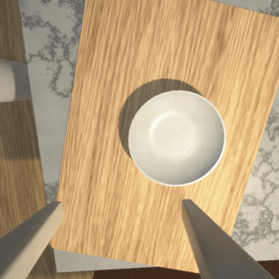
Q1. camera to the bowl at pixel (x=177, y=138) distance pls
A1. 15.1 inches

Q2. the depth at pixel (x=80, y=190)?
A2. 16.0 inches

Q3. From where the camera stands, is pixel (x=34, y=147) or pixel (x=141, y=57) closer?
A3. pixel (x=141, y=57)

